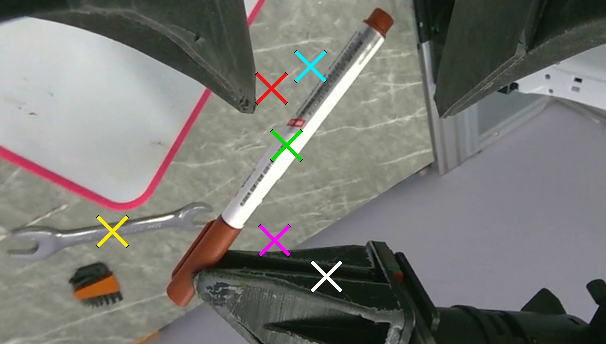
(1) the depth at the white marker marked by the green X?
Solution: 15.8 cm.
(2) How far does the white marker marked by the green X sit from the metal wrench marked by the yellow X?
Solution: 44.3 cm.
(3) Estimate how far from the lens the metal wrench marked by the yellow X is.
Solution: 52.8 cm.
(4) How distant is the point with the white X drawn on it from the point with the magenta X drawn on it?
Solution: 49.5 cm.
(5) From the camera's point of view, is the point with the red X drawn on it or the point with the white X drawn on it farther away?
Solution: The point with the red X drawn on it.
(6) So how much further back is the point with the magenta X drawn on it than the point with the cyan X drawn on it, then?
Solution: 15.5 cm.
